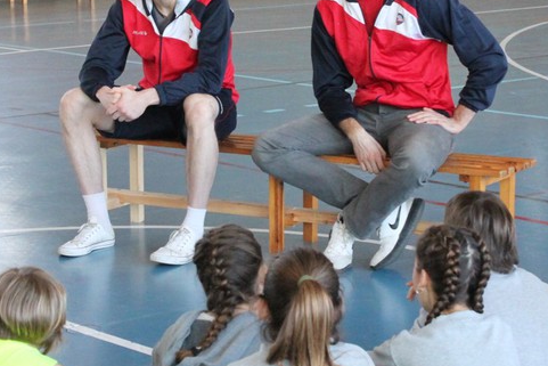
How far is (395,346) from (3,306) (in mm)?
985

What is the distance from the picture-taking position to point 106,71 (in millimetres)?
6253

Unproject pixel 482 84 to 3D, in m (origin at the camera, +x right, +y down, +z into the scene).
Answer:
(0.92, -0.43, 5.86)

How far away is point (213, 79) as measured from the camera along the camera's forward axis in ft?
20.2

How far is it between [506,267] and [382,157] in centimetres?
208

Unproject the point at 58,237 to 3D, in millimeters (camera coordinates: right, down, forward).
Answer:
(-1021, 259, 6310)

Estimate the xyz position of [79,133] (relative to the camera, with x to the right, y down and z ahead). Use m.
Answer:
(-0.91, -0.23, 6.20)

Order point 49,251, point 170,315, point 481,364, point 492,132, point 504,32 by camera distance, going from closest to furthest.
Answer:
point 481,364 → point 170,315 → point 49,251 → point 492,132 → point 504,32

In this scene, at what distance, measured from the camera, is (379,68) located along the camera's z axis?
5.97 m

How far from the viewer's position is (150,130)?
20.7 ft

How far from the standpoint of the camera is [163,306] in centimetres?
529

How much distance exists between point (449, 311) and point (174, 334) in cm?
70

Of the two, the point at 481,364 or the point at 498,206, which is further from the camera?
the point at 498,206

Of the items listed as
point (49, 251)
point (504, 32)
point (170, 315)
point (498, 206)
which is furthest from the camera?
point (504, 32)

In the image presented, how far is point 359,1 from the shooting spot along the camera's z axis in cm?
598

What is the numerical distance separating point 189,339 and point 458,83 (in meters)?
7.79

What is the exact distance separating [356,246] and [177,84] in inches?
44.2

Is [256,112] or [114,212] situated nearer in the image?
[114,212]

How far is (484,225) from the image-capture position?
3.86 meters

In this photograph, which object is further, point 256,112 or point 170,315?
point 256,112

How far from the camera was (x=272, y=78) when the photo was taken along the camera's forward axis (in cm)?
1119

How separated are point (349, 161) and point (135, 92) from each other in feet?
3.34

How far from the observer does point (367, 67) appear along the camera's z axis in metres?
6.02
